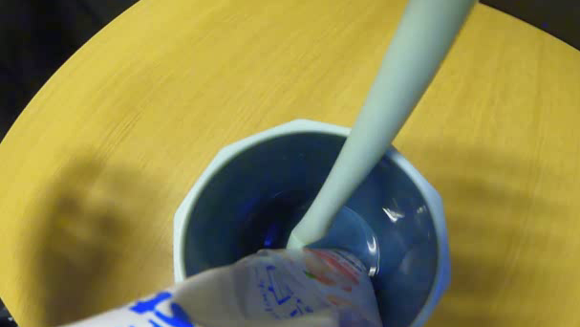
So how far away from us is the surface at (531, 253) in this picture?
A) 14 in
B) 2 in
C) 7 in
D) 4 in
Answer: C) 7 in
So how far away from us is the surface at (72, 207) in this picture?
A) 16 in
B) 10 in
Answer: B) 10 in
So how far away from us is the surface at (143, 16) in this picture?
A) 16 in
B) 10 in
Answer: A) 16 in
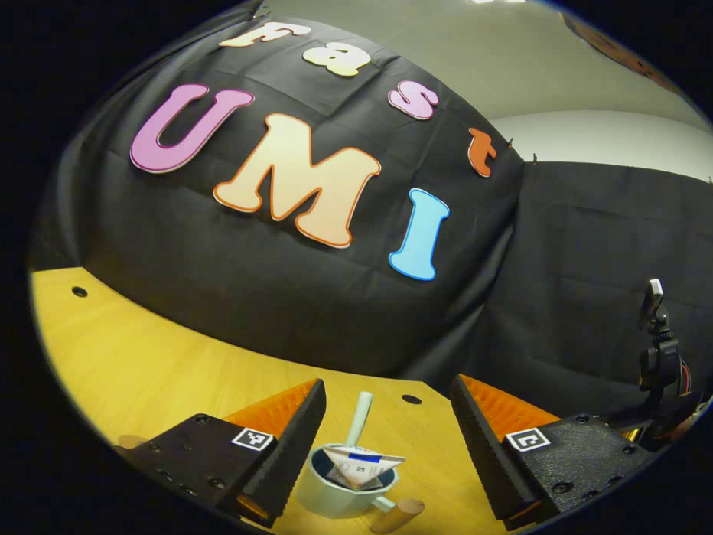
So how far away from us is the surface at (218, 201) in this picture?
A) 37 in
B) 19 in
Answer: B) 19 in
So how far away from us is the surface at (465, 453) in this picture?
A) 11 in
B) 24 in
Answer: A) 11 in
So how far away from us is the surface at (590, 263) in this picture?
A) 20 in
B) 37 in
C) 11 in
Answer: A) 20 in
